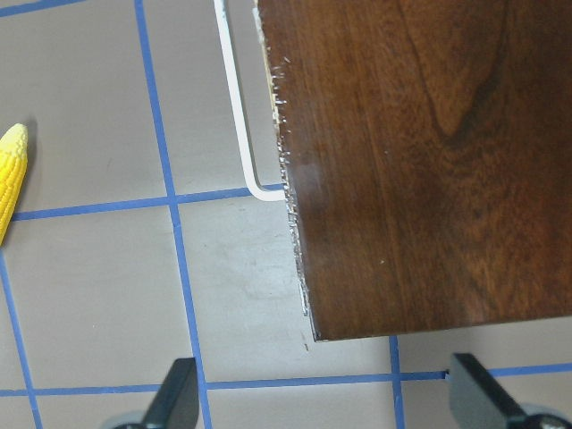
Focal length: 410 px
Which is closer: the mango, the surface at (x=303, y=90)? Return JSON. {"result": null}
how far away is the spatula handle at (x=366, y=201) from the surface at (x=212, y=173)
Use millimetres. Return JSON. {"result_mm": null}
Point to a thin white handle, then give the depth in millimetres. Return JSON. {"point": [235, 107], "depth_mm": 461}
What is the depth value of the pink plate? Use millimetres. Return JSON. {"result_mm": null}
